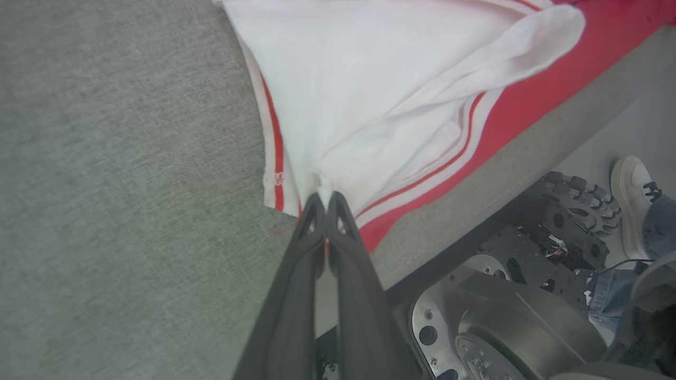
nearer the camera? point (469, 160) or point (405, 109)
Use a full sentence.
Of point (405, 109) and point (469, 160), the one nearer the lens is point (405, 109).
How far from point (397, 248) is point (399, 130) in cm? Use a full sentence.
The segment joining point (399, 130) and point (397, 248) has a length of 7.1 centimetres.
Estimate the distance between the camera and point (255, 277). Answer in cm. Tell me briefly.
Along the camera's viewing axis, point (255, 277) is 11.9 centimetres out.
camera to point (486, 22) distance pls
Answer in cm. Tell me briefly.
The picture puts point (486, 22) at a depth of 13.9 centimetres.
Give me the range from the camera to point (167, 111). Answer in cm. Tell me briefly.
The camera's distance to point (167, 111) comes out to 11.1 centimetres.
